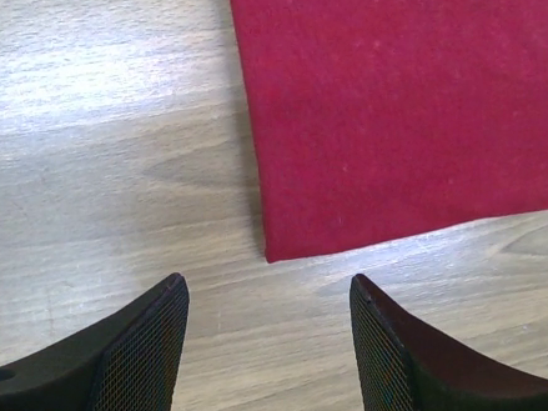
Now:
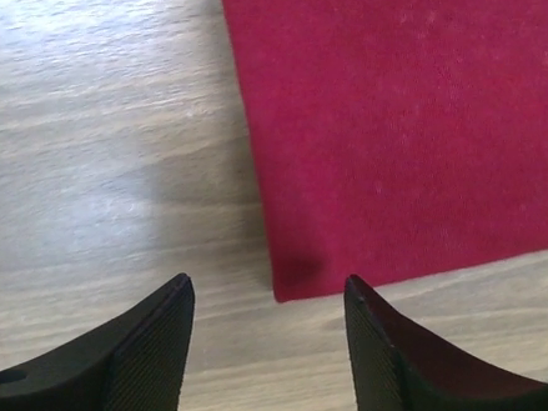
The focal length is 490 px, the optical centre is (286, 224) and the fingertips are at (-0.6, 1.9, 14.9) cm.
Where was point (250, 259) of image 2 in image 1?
[255, 233]
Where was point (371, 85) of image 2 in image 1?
[337, 89]
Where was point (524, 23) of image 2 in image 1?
[439, 49]
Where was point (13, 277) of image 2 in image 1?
[66, 248]
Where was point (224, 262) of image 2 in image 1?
[234, 236]
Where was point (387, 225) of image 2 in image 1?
[352, 198]
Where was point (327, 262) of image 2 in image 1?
[310, 233]
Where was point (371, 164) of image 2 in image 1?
[339, 147]
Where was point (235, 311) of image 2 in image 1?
[244, 279]
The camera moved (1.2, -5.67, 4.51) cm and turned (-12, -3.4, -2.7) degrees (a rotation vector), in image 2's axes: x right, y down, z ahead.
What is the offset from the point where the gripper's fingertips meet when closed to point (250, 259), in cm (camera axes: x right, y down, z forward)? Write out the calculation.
In image 1: (255, 233)
Lens distortion: small
Without the rotation = (255, 233) rotated by (12, 3.4, 2.7) degrees = (286, 128)
Shift in y = 128 − 259 = -131 px
Pixels from centre = 128 − 224 = -96 px
Depth = (focal length × move down − pixels from centre × move ahead) / shift = (490 × (-5.67) − (-96) × 4.51) / (-131) = (-2778.3 − (-432.96)) / (-131) = -2345.34 / (-131) = 17.9 cm
Right of the camera = (x − centre x) × depth / focal length = (250 − 286) × 17.9 / 490 = -1.3 cm
Down from the camera = (y − centre y) × depth / focal length = (259 − 224) × 17.9 / 490 = 1.3 cm
Offset = (right, down, depth) − fingertips = (-1.3, 1.3, 17.9) − (-0.6, 1.9, 14.9) = (-0.7, -0.6, 3.0) cm
Between the fingers? no
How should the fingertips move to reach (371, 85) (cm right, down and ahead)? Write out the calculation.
In image 1: (337, 89)
Lens distortion: small
Without the rotation = (337, 89) rotated by (12, 3.4, 2.7) degrees = (382, -28)
Shift in y = -28 − 85 = -113 px
Pixels from centre = -28 − 224 = -252 px
Depth = (focal length × move down − pixels from centre × move ahead) / shift = (490 × (-5.67) − (-252) × 4.51) / (-113) = (-2778.3 − (-1136.52)) / (-113) = -1641.78 / (-113) = 14.5 cm
Right of the camera = (x − centre x) × depth / focal length = (371 − 286) × 14.5 / 490 = 2.5 cm
Down from the camera = (y − centre y) × depth / focal length = (85 − 224) × 14.5 / 490 = -4.1 cm
Offset = (right, down, depth) − fingertips = (2.5, -4.1, 14.5) − (-0.6, 1.9, 14.9) = (3.1, -6.0, -0.4) cm
Between the fingers? no
